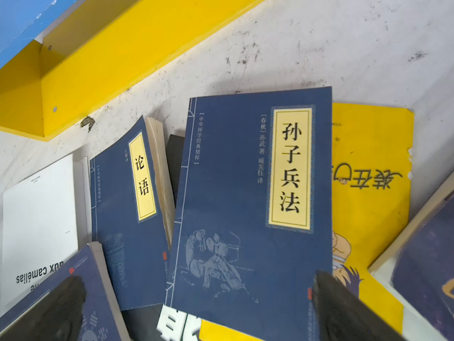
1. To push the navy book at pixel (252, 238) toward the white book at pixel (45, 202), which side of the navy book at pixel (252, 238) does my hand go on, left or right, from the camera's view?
Right.
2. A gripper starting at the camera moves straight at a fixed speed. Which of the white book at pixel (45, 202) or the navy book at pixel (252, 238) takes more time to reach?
The white book.
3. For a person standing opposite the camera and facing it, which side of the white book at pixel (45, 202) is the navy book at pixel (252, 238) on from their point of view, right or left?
Left.
